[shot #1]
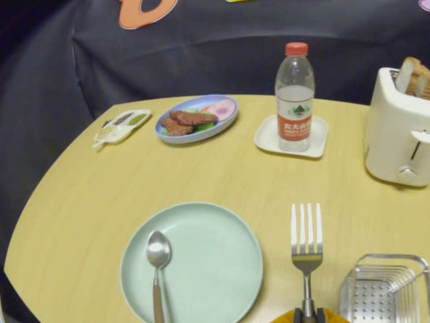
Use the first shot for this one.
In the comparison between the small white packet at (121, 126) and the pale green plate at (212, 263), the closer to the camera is the pale green plate.
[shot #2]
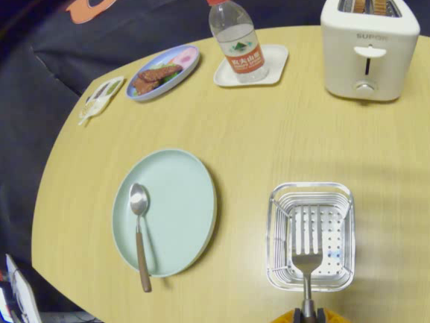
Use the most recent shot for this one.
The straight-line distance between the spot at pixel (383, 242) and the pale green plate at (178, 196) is 29.6cm.
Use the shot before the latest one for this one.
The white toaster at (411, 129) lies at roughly 23.9cm from the camera.
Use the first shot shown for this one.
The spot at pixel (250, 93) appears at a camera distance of 76.2cm.
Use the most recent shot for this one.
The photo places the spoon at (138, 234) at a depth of 34.1cm.
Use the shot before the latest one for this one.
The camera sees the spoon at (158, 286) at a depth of 26.0cm.
